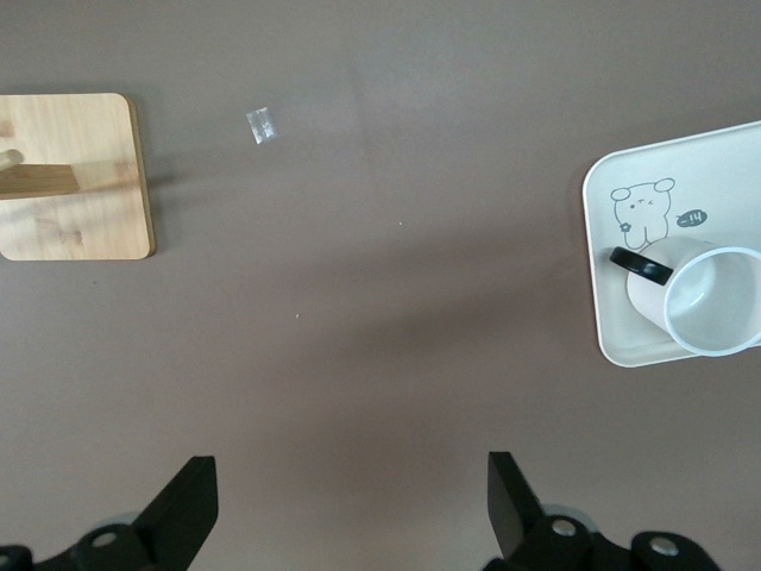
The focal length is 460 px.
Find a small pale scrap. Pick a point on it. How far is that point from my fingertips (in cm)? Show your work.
Where the fingertips would meet: at (355, 465), depth: about 16.4 cm
Small pale scrap: at (259, 118), depth: about 43.9 cm
Forward = object depth - fingertip depth = 43.9 - 16.4 = 27.5 cm
Right of the fingertips: about -10.9 cm
Down from the fingertips: about -22.7 cm
Straight-line distance = sqrt(forward^2 + right^2 + down^2) = sqrt(27.5^2 + (-10.9)^2 + (-22.7)^2) = 37.3 cm
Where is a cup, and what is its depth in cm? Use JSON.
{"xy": [693, 286], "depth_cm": 45.2}
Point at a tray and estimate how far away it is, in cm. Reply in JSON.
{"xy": [693, 184], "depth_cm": 43.3}
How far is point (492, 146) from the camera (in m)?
0.435
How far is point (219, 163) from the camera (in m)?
0.452
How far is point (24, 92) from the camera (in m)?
0.444
